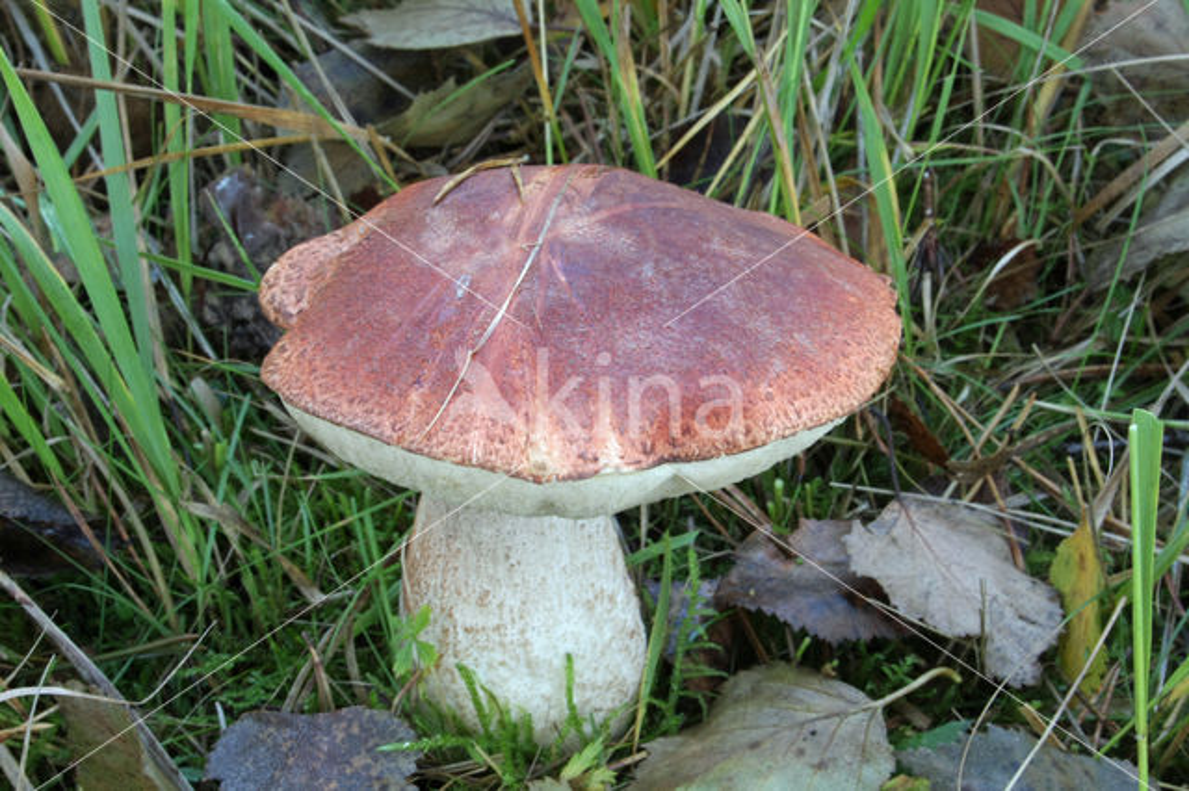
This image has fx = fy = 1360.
how far between the yellow leaf at (1080, 606) and the white mushroom stem at (526, 613)
Give it in centimetres. Reply in plain English.
Roughly 12.9 centimetres.
What's the camera depth reading for the yellow leaf at (1080, 606) in centimetres? Reply in plain English.
Approximately 31.8 centimetres.
Of the two, the curled dry leaf at (959, 582) and the dead leaf at (413, 129), which is closest to the camera? Reply in plain English.
The curled dry leaf, it seems.
